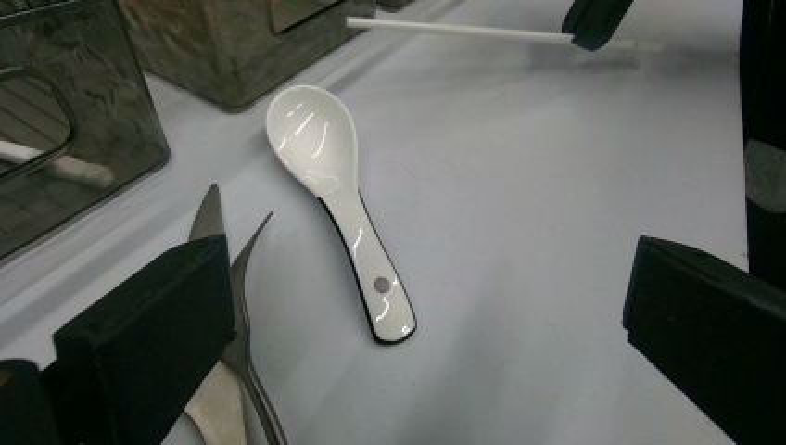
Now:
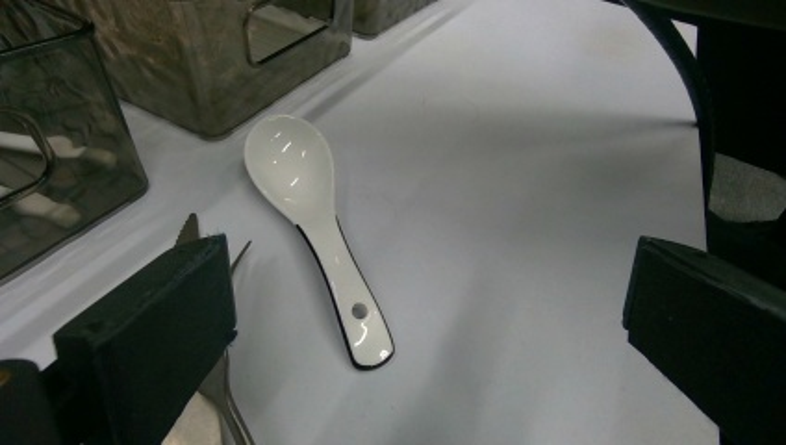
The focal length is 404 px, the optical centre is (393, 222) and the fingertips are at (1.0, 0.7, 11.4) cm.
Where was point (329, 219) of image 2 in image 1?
[352, 192]
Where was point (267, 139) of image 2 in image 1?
[289, 110]
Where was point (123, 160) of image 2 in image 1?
[145, 129]
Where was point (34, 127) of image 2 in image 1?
[58, 91]
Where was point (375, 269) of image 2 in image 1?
[398, 244]
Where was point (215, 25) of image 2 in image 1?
out of view
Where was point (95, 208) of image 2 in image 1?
[118, 177]
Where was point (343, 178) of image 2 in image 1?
[367, 151]
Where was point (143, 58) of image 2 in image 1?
[166, 26]
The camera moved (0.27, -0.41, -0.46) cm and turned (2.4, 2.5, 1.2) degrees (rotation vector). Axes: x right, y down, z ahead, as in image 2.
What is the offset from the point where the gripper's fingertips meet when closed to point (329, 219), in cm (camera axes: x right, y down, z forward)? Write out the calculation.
Match in image 1: (352, 192)
Lens distortion: small
With the camera's turn undone = (352, 192) rotated by (-2.4, -2.5, -1.2) degrees = (334, 210)
Shift in y = 210 − 219 = -9 px, too small to triangulate
Depth by eye ≈ 19.1 cm
Right of the camera = (x − centre x) × depth / focal length = (329 − 393) × 19.1 / 404 = -3.0 cm
Down from the camera = (y − centre y) × depth / focal length = (219 − 222) × 19.1 / 404 = -0.1 cm
Offset = (right, down, depth) − fingertips = (-3.0, -0.1, 19.1) − (1.0, 0.7, 11.4) = (-4.0, -0.8, 7.7) cm
If I closed now, would that point be between the fingertips? no
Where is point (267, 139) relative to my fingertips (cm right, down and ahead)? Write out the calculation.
Match in image 1: (289, 110)
Lens distortion: small
With the camera's turn undone = (289, 110) rotated by (-2.4, -2.5, -1.2) degrees = (269, 129)
Shift in y = 129 − 139 = -10 px
Pixels from centre = 129 − 222 = -93 px
Depth = (focal length × move down − pixels from centre × move ahead) / shift = (404 × (-0.41) − (-93) × (-0.46)) / (-10) = (-165.64 − 42.78) / (-10) = -208.42 / (-10) = 20.8 cm
Right of the camera = (x − centre x) × depth / focal length = (267 − 393) × 20.8 / 404 = -6.5 cm
Down from the camera = (y − centre y) × depth / focal length = (139 − 222) × 20.8 / 404 = -4.3 cm
Offset = (right, down, depth) − fingertips = (-6.5, -4.3, 20.8) − (1.0, 0.7, 11.4) = (-7.5, -5.0, 9.4) cm
If I closed now, would that point be between the fingertips? no
